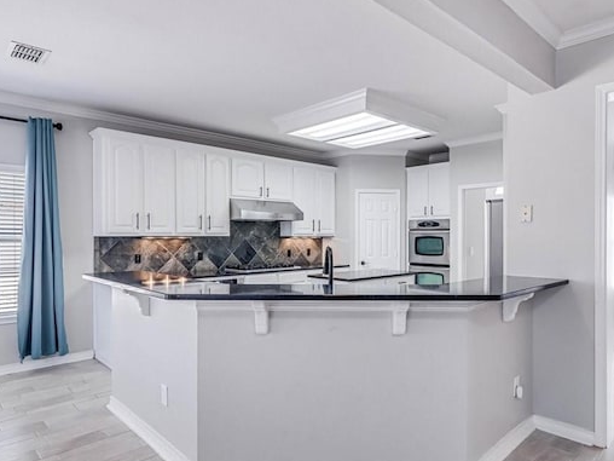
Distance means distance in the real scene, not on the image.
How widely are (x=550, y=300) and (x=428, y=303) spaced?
115 centimetres

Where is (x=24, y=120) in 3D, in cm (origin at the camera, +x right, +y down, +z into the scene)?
(-263, -103, 429)

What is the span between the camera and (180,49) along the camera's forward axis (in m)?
3.11

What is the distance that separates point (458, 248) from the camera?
18.9ft

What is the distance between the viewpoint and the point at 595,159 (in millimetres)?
2652

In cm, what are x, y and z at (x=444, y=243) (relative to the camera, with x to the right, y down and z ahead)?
(188, 18, 607)

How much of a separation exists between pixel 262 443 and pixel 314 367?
1.56 feet

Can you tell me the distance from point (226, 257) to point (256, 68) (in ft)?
9.54

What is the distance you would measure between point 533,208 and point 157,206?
11.9 ft

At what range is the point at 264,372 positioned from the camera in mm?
2308

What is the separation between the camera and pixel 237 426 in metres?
2.31

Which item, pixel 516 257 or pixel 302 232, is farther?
pixel 302 232

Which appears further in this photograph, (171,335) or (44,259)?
(44,259)

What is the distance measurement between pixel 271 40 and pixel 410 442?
254cm

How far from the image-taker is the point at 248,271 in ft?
17.9

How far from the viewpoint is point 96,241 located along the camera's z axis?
4.72 m

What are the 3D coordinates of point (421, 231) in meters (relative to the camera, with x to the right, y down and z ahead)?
(1.65, 0.02, 6.39)

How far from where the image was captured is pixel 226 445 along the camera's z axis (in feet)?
7.58

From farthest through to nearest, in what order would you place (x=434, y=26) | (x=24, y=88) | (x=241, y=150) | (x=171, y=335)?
(x=241, y=150) → (x=24, y=88) → (x=171, y=335) → (x=434, y=26)

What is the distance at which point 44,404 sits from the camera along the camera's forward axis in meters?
3.47

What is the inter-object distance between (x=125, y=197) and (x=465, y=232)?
4092 mm

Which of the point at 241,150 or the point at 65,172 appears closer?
the point at 65,172

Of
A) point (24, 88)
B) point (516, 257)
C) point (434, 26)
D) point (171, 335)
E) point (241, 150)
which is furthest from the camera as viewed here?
point (241, 150)
